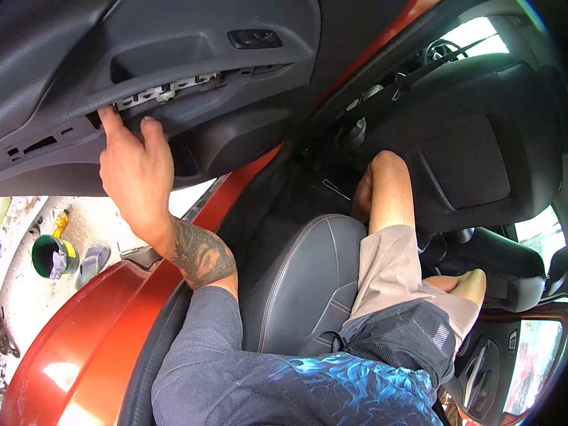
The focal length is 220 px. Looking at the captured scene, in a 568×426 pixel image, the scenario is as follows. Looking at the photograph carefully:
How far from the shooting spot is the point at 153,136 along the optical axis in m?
0.16

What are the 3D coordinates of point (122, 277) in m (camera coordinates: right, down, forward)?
(-0.280, 0.114, 0.292)

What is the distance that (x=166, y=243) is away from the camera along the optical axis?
18.4cm

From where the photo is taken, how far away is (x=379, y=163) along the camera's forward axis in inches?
18.93

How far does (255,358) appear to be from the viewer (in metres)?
0.23

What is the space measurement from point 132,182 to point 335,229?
15.18 inches

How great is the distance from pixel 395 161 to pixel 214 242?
1.463 feet

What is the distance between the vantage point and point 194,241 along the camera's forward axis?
0.799 ft

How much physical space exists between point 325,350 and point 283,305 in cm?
16.4

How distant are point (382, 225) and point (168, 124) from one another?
42.8 centimetres

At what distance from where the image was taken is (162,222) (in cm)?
17.1

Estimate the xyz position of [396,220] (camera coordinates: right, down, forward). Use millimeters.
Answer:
(242, 16, 422)

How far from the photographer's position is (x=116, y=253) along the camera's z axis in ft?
2.34

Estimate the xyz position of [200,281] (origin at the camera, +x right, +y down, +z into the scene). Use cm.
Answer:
(-12.0, 10.1, 29.0)

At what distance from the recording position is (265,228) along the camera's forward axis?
685mm

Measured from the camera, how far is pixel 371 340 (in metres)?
0.31
